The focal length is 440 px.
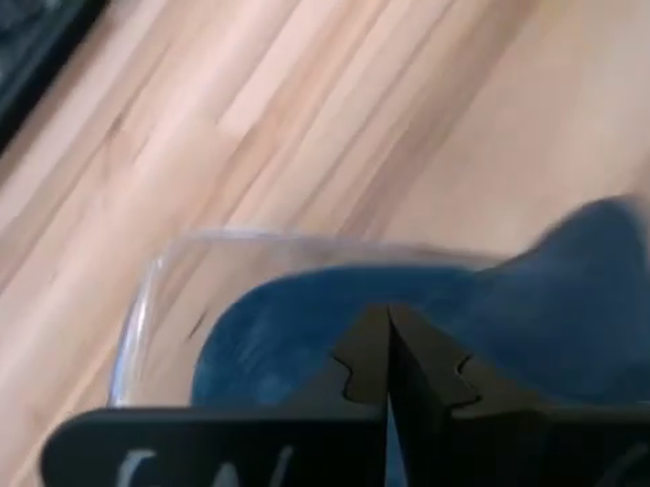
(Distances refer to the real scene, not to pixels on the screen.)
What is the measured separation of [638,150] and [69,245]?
0.386 metres

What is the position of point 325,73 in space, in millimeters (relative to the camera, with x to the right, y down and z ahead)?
(1, -118, 305)

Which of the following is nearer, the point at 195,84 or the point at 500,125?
the point at 500,125

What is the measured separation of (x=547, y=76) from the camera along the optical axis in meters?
0.277

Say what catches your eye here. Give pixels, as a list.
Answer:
- blue hat [547, 305]

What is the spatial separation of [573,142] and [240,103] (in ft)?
0.735

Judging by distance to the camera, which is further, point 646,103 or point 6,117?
point 6,117

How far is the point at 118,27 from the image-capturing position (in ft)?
1.123

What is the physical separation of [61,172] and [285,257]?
183 millimetres

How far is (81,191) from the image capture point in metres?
0.326

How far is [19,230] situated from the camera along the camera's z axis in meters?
0.330

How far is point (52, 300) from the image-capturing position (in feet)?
1.040

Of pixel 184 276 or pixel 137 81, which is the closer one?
pixel 184 276

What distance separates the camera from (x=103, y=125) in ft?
1.086

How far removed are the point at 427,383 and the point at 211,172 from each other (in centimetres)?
27.1

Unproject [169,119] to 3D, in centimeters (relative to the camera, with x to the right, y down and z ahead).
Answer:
(-11.1, -8.9, 32.2)

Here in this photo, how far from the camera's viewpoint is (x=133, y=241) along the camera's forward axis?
0.312 metres

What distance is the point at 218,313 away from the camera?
0.293 metres
